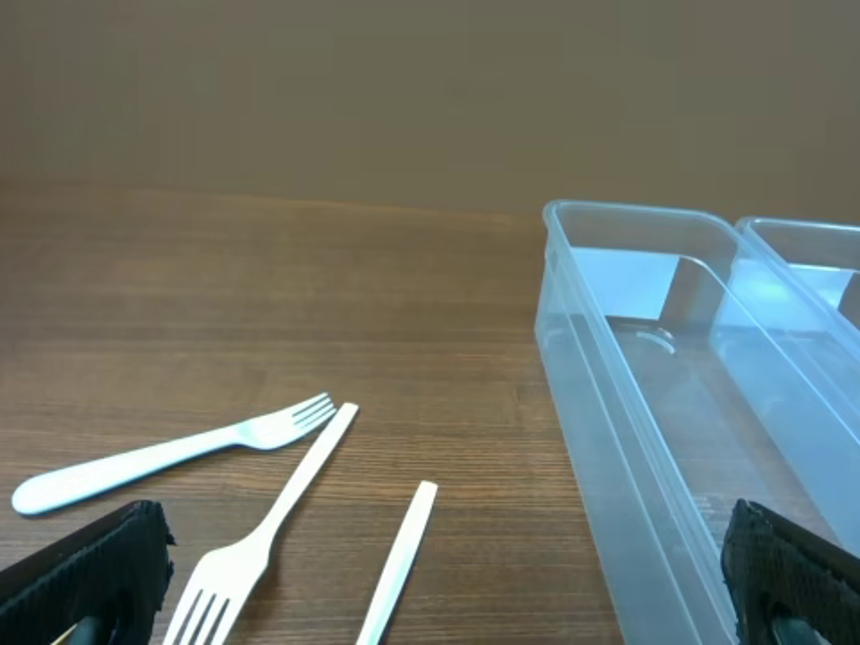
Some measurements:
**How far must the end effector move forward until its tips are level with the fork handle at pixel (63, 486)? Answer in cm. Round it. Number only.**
15

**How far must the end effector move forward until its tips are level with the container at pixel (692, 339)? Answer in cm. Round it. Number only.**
33

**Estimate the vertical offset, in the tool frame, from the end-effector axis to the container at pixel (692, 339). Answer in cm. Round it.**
down: 14

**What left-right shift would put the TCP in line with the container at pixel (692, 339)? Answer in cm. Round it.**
right: 19

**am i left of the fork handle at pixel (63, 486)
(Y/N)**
N

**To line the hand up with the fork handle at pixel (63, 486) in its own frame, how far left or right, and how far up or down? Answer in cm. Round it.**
left: 19 / down: 12

